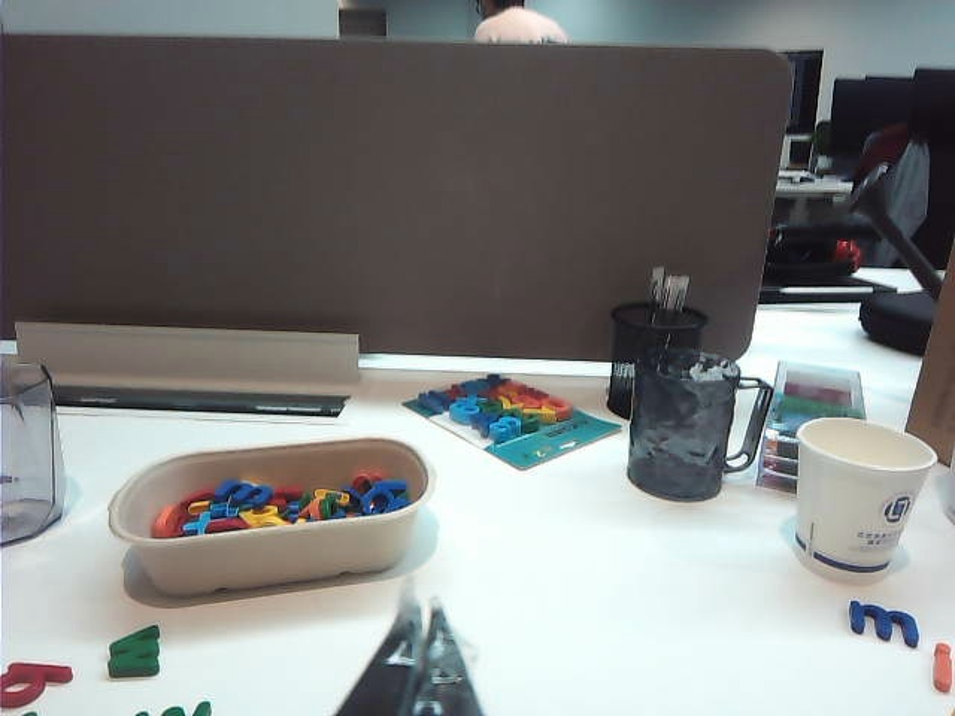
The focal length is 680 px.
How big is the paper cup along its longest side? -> Roughly 9.9 cm.
